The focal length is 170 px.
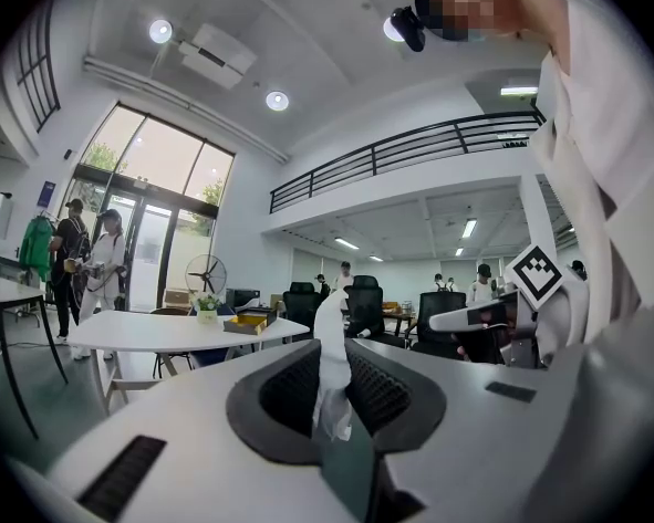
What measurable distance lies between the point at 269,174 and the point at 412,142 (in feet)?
13.017

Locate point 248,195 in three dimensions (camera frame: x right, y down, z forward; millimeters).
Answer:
(-2119, -1775, 4067)

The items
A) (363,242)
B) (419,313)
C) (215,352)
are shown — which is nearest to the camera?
(215,352)

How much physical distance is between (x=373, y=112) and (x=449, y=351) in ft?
14.711

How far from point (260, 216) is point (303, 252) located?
190.1cm

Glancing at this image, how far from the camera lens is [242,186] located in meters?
3.937

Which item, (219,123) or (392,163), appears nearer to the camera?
(392,163)

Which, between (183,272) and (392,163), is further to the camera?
(183,272)

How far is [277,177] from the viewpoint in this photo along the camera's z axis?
4.782 meters

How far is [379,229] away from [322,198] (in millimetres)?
1813

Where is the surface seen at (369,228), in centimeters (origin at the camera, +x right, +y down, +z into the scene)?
(106.6, -84.4, 409.8)

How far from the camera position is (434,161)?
1888 millimetres

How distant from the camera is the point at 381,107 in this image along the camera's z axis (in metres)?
2.752

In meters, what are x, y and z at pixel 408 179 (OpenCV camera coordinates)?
(1.185, -1.188, 2.111)

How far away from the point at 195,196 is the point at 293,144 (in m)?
3.021

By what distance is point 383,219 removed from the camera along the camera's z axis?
3.529 m

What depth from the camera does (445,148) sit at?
196.9 centimetres

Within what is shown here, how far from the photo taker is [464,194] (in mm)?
2185

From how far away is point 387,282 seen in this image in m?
6.590

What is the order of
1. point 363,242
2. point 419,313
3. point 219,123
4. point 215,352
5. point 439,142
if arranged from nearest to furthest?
point 215,352
point 419,313
point 439,142
point 219,123
point 363,242

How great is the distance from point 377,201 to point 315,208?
1.226 meters

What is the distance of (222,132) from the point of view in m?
3.248

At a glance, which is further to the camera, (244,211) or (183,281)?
(244,211)
